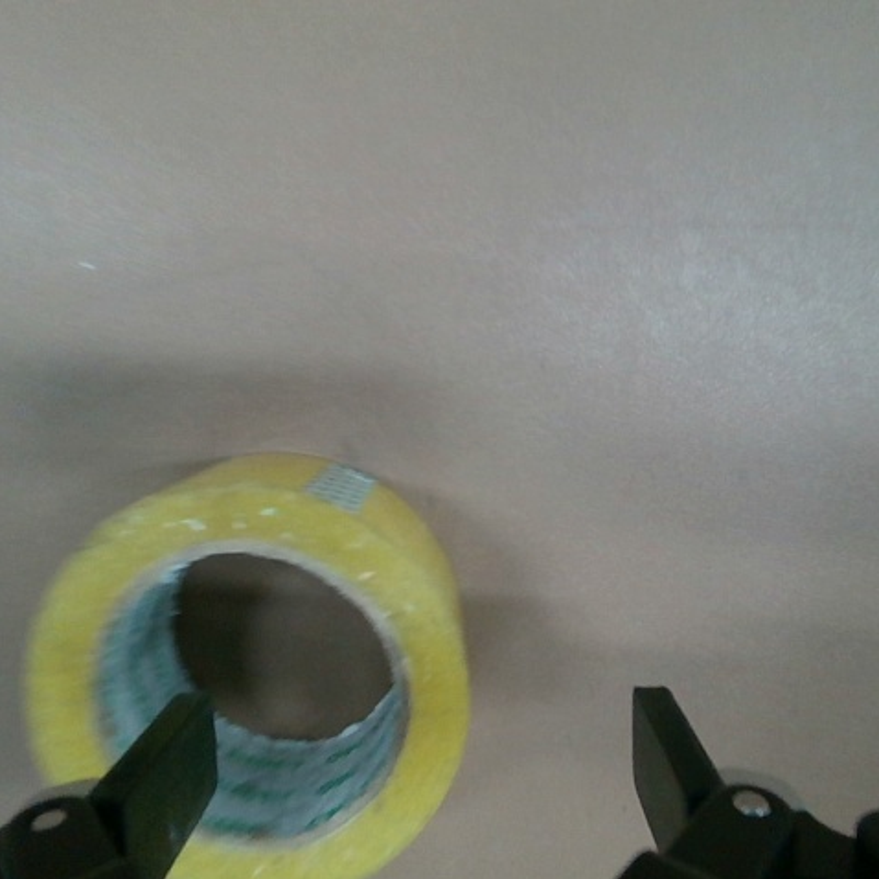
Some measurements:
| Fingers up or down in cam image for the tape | down |
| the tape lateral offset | left by 1.1 inches |
